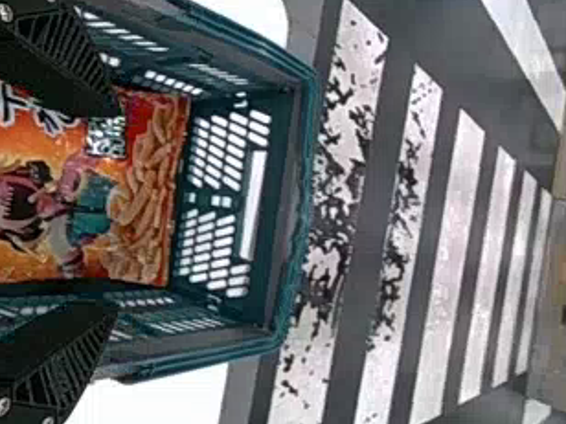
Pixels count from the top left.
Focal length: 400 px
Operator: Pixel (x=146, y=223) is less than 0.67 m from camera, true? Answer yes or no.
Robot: yes
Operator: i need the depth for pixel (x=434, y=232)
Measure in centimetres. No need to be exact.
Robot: about 272 cm
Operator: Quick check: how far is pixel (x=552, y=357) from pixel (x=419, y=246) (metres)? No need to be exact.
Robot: about 4.60 m
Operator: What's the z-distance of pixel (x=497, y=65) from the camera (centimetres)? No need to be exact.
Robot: about 331 cm
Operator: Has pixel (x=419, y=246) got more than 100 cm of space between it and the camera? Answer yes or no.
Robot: yes
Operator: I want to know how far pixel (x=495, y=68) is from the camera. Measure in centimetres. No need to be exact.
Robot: about 329 cm
